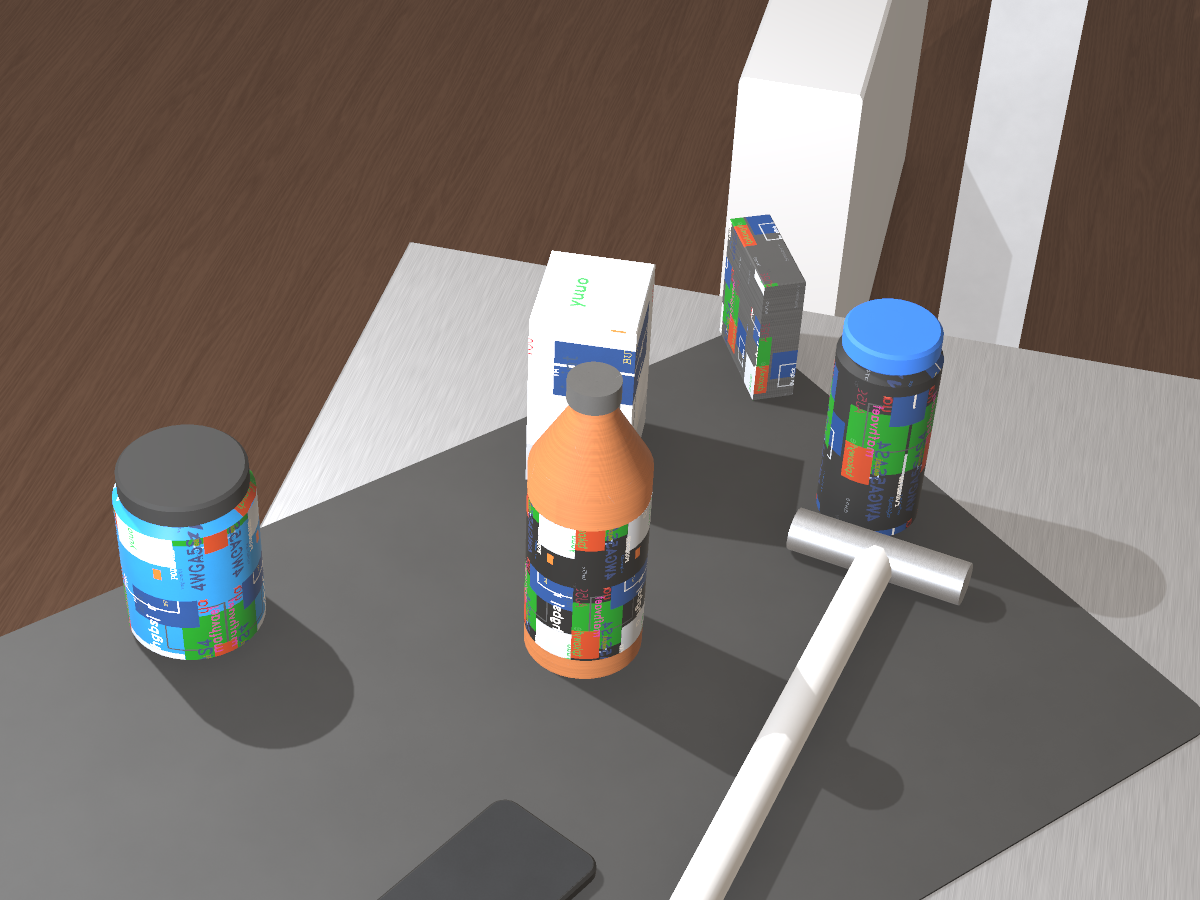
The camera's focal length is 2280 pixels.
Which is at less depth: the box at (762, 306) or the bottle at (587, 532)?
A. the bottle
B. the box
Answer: A
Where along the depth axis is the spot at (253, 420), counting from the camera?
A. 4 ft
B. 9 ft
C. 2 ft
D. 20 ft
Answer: B
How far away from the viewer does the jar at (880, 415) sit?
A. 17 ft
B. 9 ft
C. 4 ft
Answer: C
